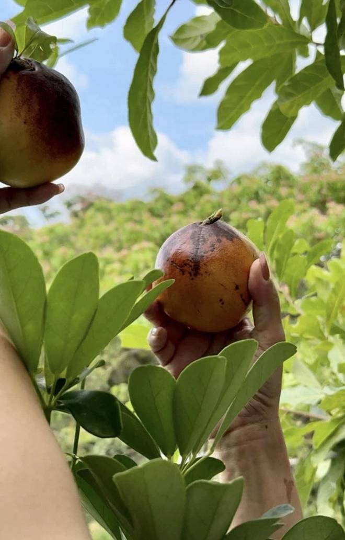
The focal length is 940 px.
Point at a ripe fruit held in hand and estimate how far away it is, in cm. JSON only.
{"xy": [207, 274], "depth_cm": 74.2}
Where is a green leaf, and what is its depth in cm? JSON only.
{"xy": [145, 93], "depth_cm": 76.2}
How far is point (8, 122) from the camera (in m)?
0.661
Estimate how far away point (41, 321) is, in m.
0.584
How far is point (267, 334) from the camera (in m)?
0.850
